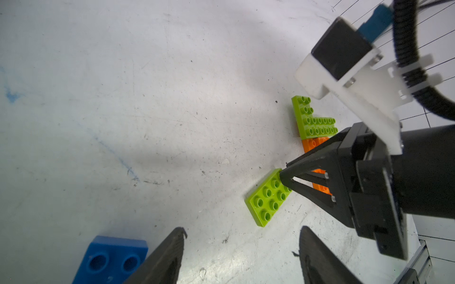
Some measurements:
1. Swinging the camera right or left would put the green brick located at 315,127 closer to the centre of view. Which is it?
right
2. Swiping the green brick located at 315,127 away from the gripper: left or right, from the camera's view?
right
